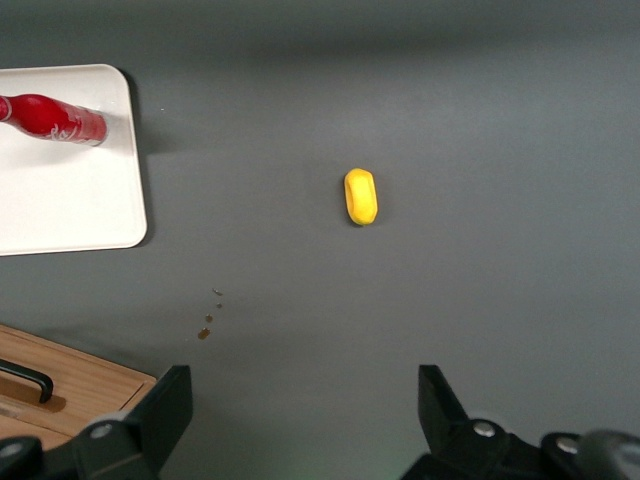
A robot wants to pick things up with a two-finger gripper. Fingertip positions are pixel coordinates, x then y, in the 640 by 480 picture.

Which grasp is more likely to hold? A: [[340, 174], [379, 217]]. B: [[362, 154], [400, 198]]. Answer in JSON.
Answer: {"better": "A", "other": "slips"}

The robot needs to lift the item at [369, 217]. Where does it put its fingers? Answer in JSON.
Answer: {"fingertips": [[339, 199], [379, 193]]}

